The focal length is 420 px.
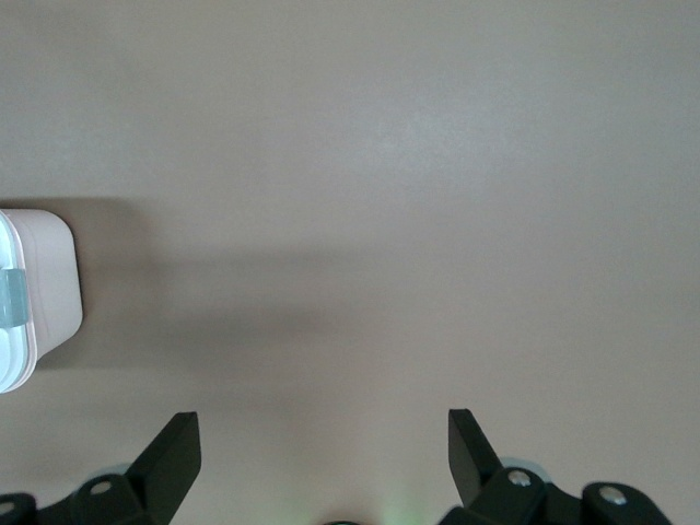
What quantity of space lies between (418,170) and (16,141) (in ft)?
1.860

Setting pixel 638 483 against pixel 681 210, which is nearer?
pixel 681 210

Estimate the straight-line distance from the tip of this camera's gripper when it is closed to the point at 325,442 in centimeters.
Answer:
54.9

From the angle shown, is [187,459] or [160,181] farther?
[160,181]

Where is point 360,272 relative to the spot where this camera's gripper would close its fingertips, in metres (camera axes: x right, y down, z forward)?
(0.022, -0.047, 0.451)

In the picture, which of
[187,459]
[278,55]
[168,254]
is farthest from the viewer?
[168,254]

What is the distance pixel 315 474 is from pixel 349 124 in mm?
540

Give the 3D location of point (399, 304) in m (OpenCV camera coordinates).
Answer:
(0.069, 0.059, 0.622)

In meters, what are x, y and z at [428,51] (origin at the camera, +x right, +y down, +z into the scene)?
(0.100, -0.282, 0.559)

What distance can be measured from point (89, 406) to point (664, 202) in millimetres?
911

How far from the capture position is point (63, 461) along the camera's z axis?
0.682m

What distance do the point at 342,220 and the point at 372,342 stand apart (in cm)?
18.8

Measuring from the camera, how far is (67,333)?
23.35 inches

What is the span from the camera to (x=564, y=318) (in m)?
0.619

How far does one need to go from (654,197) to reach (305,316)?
1.712 ft

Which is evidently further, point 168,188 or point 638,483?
point 638,483

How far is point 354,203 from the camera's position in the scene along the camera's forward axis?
597 millimetres

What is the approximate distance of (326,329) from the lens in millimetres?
632

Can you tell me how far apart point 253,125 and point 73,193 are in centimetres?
28.0

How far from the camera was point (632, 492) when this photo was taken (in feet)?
0.307

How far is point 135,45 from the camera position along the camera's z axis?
0.566 meters

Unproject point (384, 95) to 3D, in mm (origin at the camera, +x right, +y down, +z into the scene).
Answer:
(43, -228, 570)

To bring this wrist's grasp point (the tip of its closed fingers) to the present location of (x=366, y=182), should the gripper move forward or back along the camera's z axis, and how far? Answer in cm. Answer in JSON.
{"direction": "forward", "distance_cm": 42.8}

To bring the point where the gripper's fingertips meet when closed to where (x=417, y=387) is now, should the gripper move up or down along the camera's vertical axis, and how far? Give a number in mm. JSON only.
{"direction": "down", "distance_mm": 129}

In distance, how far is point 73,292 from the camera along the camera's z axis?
0.601 m

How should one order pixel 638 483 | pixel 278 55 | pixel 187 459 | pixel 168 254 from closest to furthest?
pixel 187 459 → pixel 278 55 → pixel 168 254 → pixel 638 483

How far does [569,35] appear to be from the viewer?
551 mm
